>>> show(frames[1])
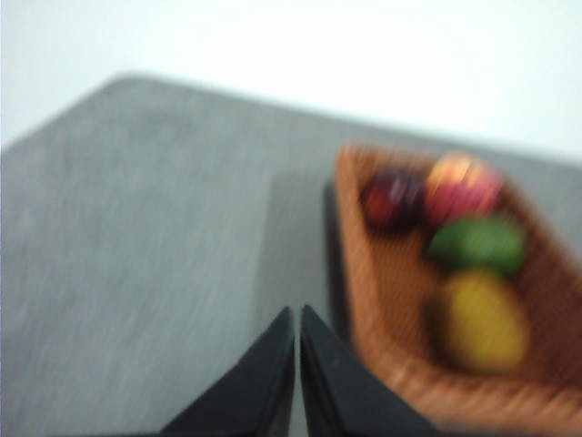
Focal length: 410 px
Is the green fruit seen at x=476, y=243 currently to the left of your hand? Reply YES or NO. NO
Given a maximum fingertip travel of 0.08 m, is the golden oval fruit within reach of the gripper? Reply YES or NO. NO
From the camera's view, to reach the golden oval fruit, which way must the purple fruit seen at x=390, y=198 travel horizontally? right
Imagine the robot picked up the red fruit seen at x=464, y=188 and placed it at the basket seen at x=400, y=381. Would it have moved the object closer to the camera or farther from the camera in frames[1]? closer
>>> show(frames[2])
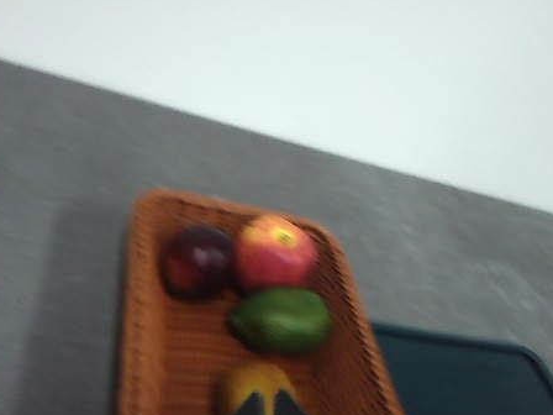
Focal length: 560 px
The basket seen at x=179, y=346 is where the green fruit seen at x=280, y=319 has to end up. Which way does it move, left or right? left
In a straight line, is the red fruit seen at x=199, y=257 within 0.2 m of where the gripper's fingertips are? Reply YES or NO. NO
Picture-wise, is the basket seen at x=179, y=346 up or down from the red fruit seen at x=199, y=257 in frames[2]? down
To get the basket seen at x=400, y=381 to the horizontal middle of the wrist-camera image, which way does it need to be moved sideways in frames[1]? left
